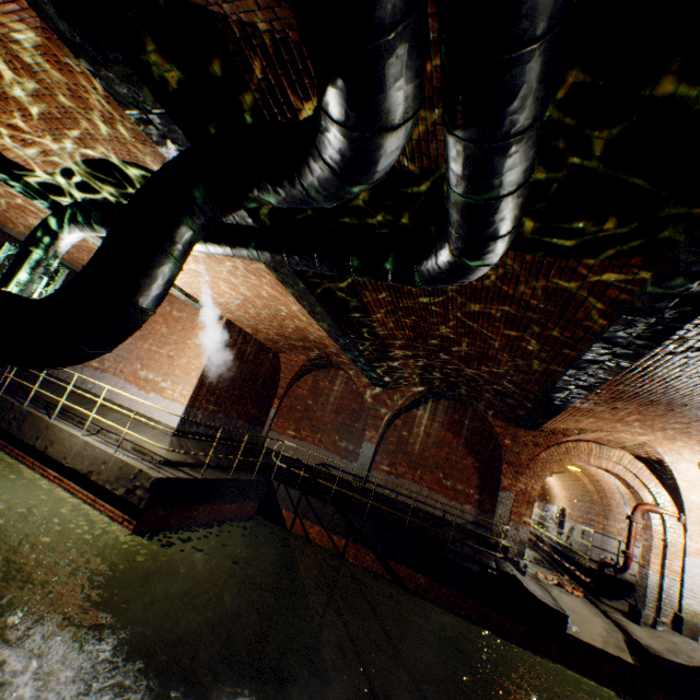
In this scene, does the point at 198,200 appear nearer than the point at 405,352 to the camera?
Yes

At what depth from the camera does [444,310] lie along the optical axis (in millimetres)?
6309

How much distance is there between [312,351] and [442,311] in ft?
26.0

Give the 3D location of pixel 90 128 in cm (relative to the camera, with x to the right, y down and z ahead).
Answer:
(-352, -300, 474)

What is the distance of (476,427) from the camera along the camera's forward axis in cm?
1288

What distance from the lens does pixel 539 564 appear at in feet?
51.0

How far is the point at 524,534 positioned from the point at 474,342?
8.08 meters

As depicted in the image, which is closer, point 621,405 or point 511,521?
point 621,405

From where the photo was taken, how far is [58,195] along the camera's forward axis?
21.7ft

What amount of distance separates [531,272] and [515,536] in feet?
34.1

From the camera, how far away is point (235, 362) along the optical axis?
12453mm

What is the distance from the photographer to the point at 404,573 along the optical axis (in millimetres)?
10008

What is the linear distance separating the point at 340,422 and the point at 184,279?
812 centimetres

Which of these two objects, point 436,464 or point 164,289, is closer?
point 164,289

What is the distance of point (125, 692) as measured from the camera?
25.0ft

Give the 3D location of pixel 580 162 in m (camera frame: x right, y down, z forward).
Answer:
(1.81, -1.47, 2.75)

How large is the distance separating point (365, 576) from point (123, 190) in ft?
36.8

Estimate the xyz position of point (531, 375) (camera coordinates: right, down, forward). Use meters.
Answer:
(3.74, 0.53, 7.23)

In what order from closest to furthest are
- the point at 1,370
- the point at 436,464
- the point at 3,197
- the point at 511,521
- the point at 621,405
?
the point at 1,370 < the point at 621,405 < the point at 3,197 < the point at 511,521 < the point at 436,464

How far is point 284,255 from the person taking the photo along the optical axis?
189 inches

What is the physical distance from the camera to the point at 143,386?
11.5 m

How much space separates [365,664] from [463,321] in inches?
384

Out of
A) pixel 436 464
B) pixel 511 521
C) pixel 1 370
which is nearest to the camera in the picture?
pixel 1 370
